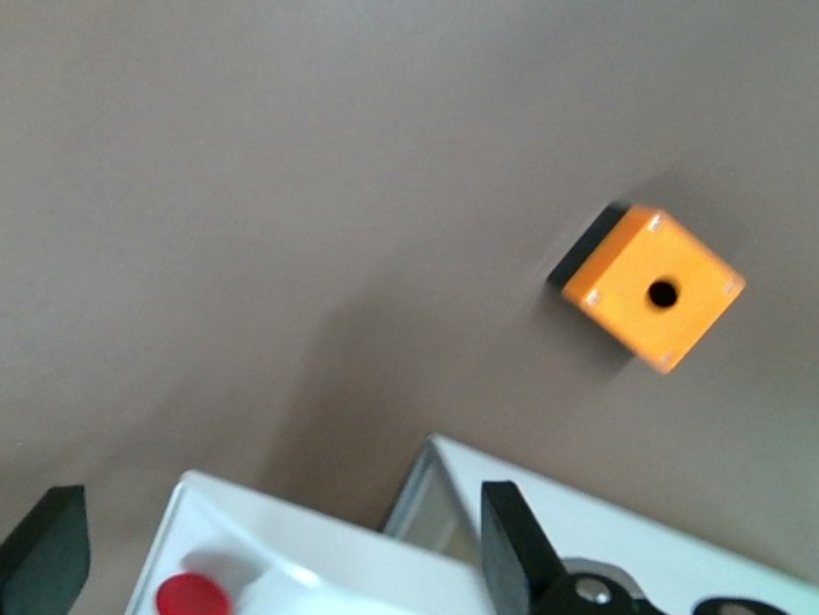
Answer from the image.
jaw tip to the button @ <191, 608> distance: 19.9 centimeters
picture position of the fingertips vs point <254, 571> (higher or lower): higher
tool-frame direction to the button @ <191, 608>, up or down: down
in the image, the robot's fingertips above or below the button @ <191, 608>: above
